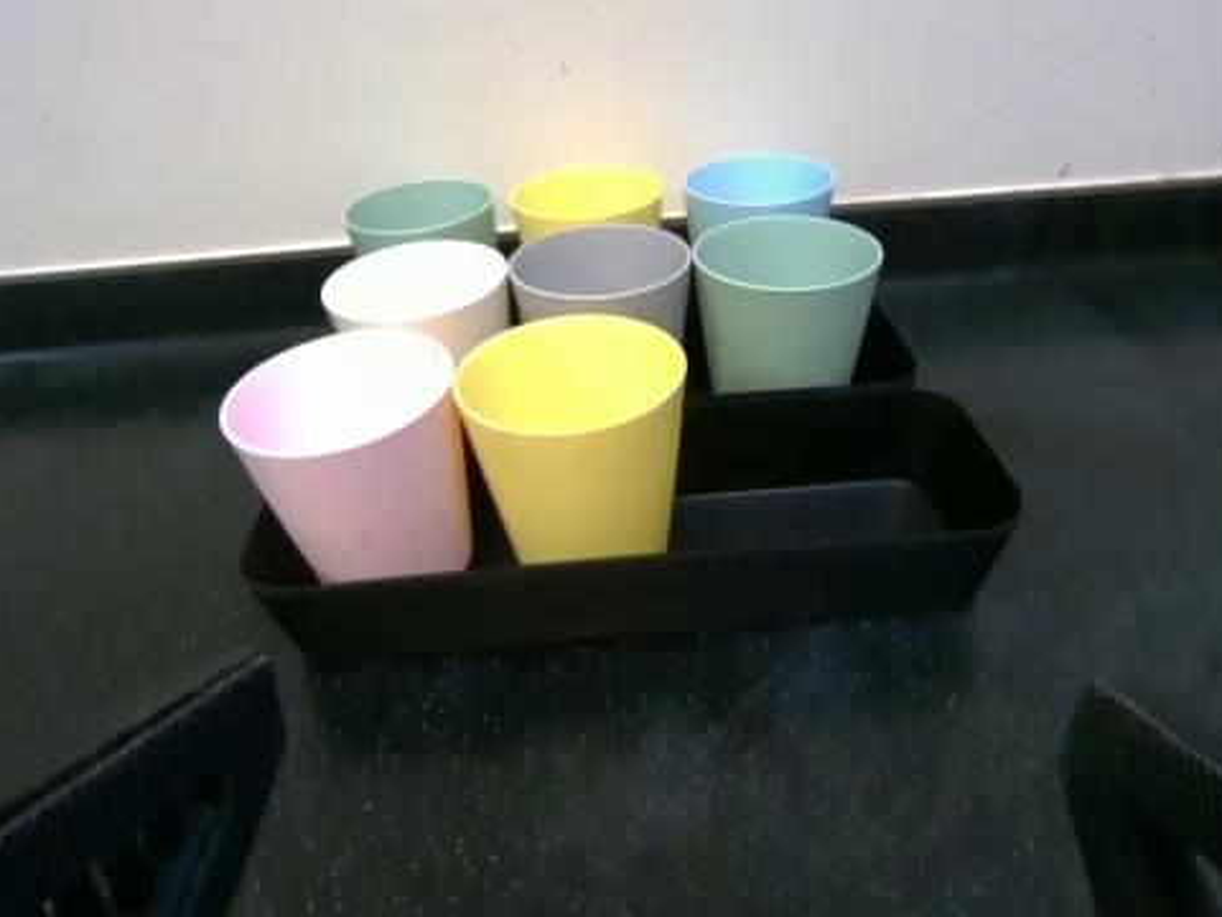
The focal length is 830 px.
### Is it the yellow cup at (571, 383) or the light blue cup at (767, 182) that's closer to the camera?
the yellow cup

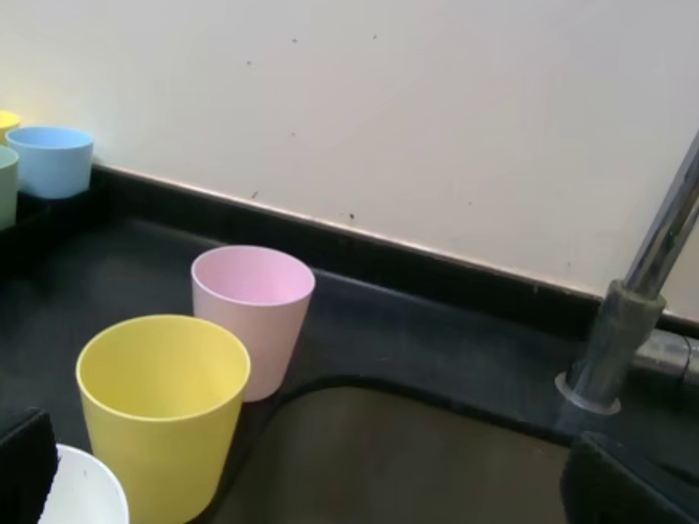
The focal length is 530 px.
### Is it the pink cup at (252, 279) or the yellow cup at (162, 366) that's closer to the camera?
the yellow cup

